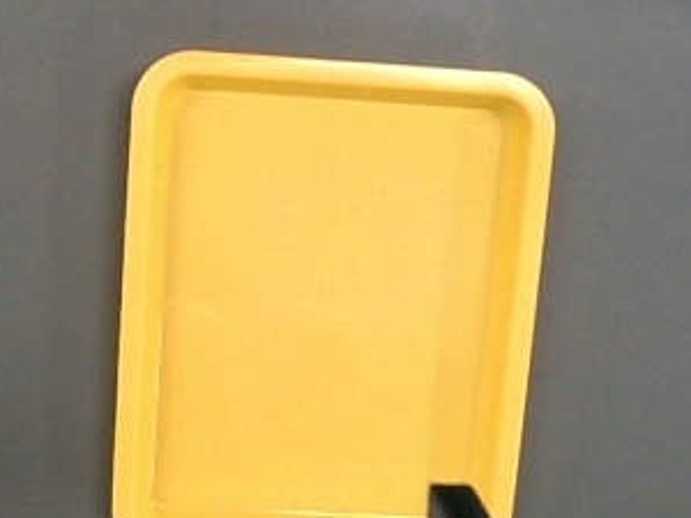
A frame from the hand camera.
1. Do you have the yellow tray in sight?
Yes.
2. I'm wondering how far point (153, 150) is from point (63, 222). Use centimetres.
8.2 centimetres.
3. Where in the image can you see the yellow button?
No yellow button visible.
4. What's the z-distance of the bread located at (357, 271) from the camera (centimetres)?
Not in frame.
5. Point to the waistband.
Waistband not found.
